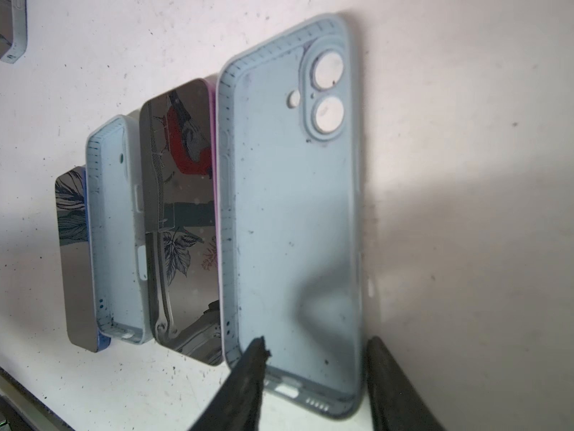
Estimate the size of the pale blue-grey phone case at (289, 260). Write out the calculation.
Real span ≈ 15.9 cm
Edge pixels: (288, 31), (291, 399)
Span in pixels = √((291 - 288)² + (399 - 31)²) = 368 px
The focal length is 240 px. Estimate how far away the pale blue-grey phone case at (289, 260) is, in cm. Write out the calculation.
Distance = focal length × real span / span in pixels = 240 × 15.9 / 368 = 10.4 cm
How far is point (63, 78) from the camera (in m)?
0.239
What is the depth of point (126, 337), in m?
0.181
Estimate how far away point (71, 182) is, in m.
0.213
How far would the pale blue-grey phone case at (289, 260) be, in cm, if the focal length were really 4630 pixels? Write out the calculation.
Distance = focal length × real span / span in pixels = 4630 × 15.9 / 368 = 200.0 cm
